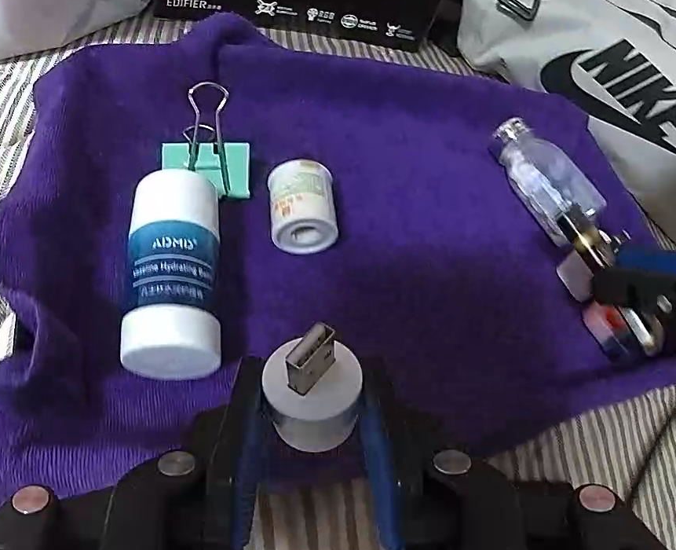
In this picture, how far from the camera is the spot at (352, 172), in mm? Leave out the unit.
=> 253
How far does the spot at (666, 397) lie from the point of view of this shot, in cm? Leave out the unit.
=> 24.1
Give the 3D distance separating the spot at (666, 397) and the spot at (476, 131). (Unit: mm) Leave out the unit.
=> 212
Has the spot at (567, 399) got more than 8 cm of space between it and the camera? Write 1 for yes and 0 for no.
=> 1
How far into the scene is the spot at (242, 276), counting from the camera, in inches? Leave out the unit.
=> 7.9
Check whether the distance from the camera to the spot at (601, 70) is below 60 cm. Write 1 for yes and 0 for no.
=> 1
